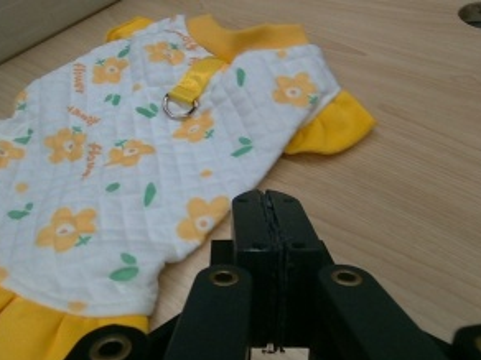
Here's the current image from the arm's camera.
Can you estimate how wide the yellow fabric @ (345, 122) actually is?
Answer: That'd be about 2.6 cm.
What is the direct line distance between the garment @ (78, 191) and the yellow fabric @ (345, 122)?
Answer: About 16.3 cm, straight-line.
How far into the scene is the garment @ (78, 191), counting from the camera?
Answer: 19.9 cm, roughly.
